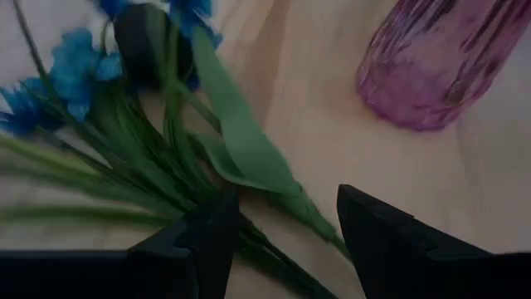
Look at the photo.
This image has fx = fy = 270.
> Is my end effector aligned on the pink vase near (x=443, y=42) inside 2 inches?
No
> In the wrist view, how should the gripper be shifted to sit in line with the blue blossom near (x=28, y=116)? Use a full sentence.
The gripper is lined up with the blue blossom near (x=28, y=116) once it moves 5.1 inches left and 1.0 inches up.
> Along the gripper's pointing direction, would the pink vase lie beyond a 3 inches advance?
No
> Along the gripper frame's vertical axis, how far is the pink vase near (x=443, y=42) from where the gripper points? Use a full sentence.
The up/down offset of the pink vase near (x=443, y=42) from the tool axis, in the end effector's frame, is 2.4 inches up.
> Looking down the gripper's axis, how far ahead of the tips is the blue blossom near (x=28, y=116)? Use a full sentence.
In the pointing direction, the distance still to close between the jaws and the blue blossom near (x=28, y=116) is 1.3 inches.
